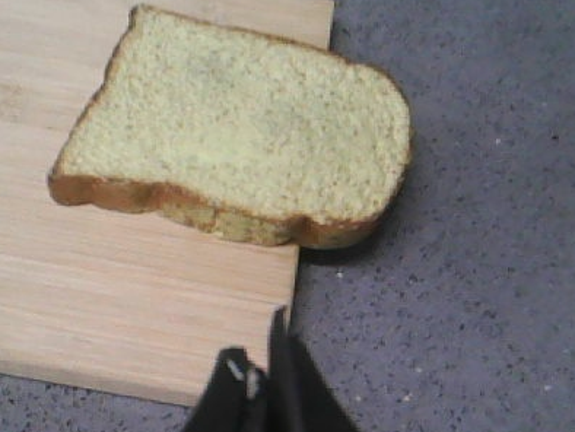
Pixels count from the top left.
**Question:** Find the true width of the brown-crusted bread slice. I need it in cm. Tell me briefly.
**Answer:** Looks like 13.7 centimeters.

